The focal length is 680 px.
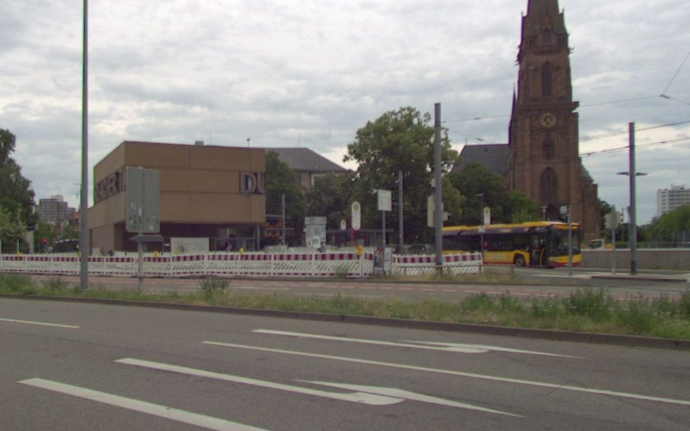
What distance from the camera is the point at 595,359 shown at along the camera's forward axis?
828cm

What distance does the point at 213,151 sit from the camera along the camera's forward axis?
136 feet

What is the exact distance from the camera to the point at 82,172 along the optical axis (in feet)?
59.2

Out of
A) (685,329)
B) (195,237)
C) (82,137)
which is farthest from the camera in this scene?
(195,237)

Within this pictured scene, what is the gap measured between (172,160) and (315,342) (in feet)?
107

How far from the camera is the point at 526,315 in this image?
470 inches

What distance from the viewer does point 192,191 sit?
134ft

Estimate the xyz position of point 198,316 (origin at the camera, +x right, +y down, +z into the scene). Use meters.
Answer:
(-2.90, 1.93, 13.02)

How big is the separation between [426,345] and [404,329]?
162 cm

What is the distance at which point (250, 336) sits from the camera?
10.2 meters

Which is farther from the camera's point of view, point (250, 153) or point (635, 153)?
point (250, 153)

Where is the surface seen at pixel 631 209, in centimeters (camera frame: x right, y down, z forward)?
(1350, -25, 3441)

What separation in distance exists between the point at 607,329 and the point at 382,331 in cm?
318

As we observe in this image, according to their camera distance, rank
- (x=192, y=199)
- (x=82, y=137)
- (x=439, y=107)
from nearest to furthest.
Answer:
(x=82, y=137), (x=439, y=107), (x=192, y=199)

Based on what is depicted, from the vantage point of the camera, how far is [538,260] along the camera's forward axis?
43.9 m

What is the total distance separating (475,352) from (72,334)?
6.32 meters

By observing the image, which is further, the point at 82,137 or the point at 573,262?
the point at 573,262

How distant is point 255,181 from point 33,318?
3024cm

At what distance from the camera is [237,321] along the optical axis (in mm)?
12172

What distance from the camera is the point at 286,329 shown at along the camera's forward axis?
10988 mm

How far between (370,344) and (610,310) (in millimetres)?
4300

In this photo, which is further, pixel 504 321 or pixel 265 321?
pixel 265 321

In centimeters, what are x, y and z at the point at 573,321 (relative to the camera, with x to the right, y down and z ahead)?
(343, 157, 1079)
